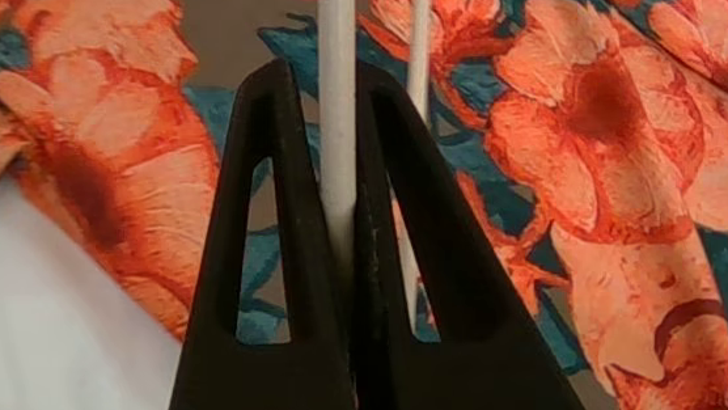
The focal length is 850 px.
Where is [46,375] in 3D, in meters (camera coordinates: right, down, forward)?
(-0.107, 0.057, 0.275)

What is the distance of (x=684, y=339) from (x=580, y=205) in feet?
0.20

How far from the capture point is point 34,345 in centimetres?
27.6

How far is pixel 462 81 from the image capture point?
1.127 ft

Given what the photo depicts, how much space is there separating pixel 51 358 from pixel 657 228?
234mm

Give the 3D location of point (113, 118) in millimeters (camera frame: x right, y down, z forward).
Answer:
(-92, -31, 296)

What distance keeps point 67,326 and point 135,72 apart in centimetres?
9.5

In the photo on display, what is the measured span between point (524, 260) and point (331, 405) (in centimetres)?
26.2

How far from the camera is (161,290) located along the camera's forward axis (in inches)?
11.25

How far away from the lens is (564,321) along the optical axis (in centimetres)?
33.3

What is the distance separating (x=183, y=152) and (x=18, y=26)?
7.7 centimetres

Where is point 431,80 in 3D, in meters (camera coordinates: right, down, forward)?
(0.025, -0.050, 0.339)

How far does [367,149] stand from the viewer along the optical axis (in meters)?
0.11

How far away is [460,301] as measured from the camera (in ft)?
0.31

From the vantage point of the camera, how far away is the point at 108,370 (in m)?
0.28

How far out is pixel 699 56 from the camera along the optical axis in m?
0.38

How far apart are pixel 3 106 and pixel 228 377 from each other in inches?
9.44

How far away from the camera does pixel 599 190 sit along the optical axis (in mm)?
349
